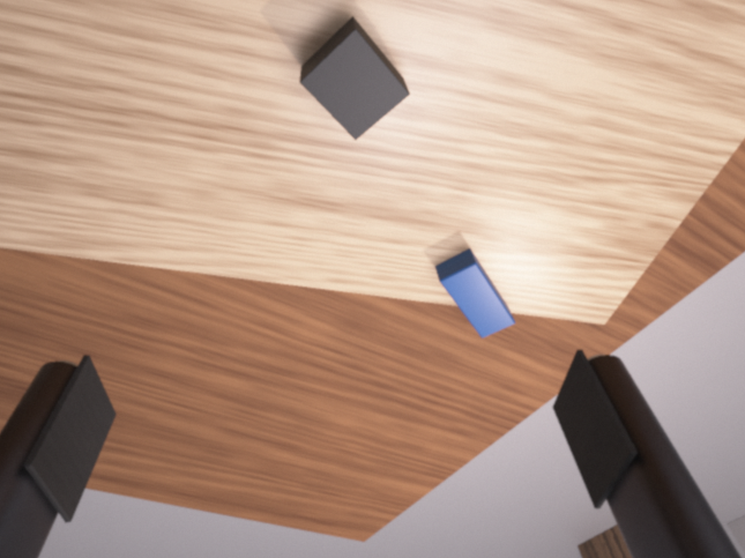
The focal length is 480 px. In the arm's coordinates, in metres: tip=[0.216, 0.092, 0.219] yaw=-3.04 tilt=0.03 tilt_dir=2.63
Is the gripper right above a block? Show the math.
Block: at (354, 80)
Going straight down, the gripper lands at: (328, 85)
Error right in the picture ≈ 0.014 m
Error up in the picture ≈ 0.003 m
Picture right, in the arm's axes = (cos(yaw), sin(yaw)) = (cos(-3.04), sin(-3.04)) = (-0.995, -0.101)
Picture up, in the arm's axes = (-sin(yaw), cos(yaw)) = (0.101, -0.995)
Move = error right × picture right + error up × picture up = 0.014 × (-0.995, -0.101) + 0.003 × (0.101, -0.995) = (-0.014, -0.004) m
Target = tip + move = (0.216, 0.092) + (-0.014, -0.004) = (0.202, 0.088) m
Length of the move = √((-0.014)² + (-0.004)²) = 0.015 m
Lined up (within 0.02 m)? 0.015 < 0.02, so yes
